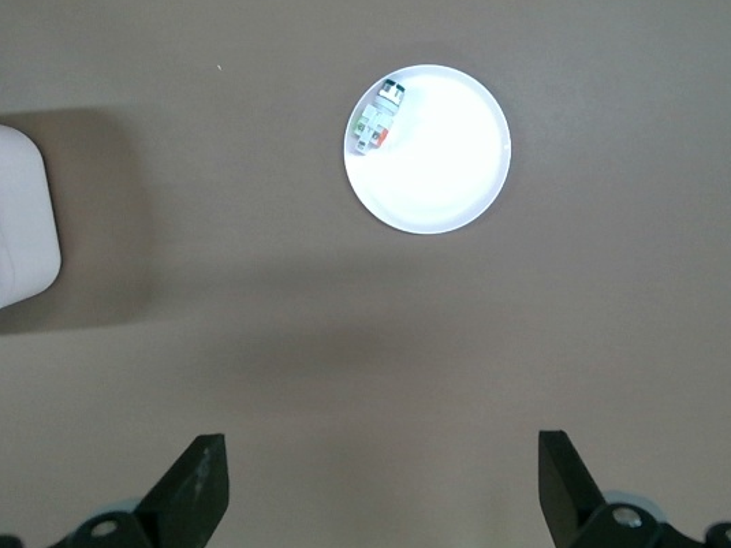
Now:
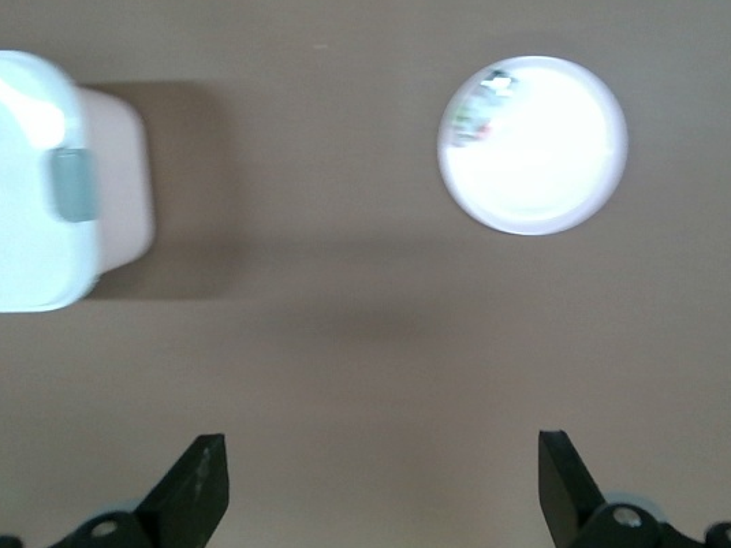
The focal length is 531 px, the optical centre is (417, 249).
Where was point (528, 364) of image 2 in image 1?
[447, 359]
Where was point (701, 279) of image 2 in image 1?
[599, 262]
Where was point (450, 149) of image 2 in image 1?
[352, 158]
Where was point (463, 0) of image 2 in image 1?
[353, 16]
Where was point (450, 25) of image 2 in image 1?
[342, 39]
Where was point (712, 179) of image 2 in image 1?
[598, 169]
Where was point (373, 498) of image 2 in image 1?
[310, 508]
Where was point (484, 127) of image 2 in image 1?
[381, 135]
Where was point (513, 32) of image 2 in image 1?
[402, 43]
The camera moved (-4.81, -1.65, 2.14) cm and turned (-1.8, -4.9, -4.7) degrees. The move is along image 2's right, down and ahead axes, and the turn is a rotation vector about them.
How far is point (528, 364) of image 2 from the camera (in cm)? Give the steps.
Same point in image 1: (447, 359)
Lens distortion: small
With the camera's turn undone = (447, 359) rotated by (1.8, 4.9, 4.7) degrees = (484, 346)
Disparity in x = 484 - 528 = -44 px
Pixels from centre = 484 - 417 = 67 px
Depth = (focal length * move right - pixels from centre * move ahead) / disparity = (531 * (-4.81) - 67 * 2.14) / (-44) = (-2554.11 - 143.38) / (-44) = -2697.49 / (-44) = 61.3 cm
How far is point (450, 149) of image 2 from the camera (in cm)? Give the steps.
Same point in image 1: (352, 158)
Lens distortion: small
With the camera's turn undone = (352, 158) rotated by (1.8, 4.9, 4.7) degrees = (406, 138)
Disparity in x = 406 - 450 = -44 px
Pixels from centre = 406 - 417 = -11 px
Depth = (focal length * move right - pixels from centre * move ahead) / disparity = (531 * (-4.81) - (-11) * 2.14) / (-44) = (-2554.11 - (-23.54)) / (-44) = -2530.57 / (-44) = 57.5 cm
